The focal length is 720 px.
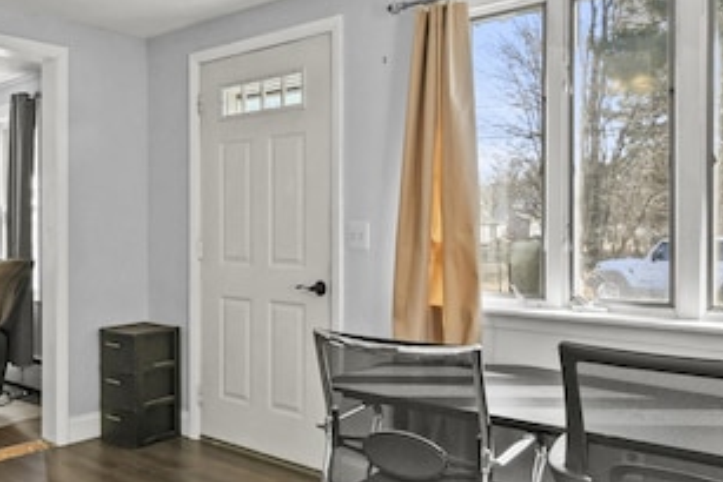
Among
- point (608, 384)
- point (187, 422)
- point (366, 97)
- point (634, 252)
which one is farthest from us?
point (187, 422)

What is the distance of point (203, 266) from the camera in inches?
162

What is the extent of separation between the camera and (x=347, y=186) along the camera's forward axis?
3.55m

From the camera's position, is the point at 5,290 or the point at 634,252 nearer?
the point at 634,252

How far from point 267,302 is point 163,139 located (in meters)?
1.28

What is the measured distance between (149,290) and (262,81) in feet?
5.08

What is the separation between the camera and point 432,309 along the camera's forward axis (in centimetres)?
316

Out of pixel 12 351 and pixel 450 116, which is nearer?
pixel 450 116

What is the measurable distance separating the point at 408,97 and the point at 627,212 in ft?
3.17

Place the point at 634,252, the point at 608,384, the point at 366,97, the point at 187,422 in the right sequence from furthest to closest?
the point at 187,422
the point at 366,97
the point at 634,252
the point at 608,384

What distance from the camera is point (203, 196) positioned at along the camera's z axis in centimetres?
411

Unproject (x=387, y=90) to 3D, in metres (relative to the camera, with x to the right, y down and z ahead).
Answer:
(0.10, -0.70, 3.41)

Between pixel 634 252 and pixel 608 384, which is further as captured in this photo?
pixel 634 252

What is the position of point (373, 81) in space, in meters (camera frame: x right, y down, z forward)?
(0.04, -0.76, 3.45)

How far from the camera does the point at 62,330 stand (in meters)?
3.90

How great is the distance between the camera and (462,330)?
3.04m

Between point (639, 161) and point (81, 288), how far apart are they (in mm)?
2916

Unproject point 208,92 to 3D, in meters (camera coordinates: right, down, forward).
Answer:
(-0.90, -0.87, 4.08)

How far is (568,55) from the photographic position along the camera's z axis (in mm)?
3037

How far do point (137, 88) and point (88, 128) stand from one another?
477mm

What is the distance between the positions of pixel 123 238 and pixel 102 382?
0.88 metres

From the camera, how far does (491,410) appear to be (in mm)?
2370

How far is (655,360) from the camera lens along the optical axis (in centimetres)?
171
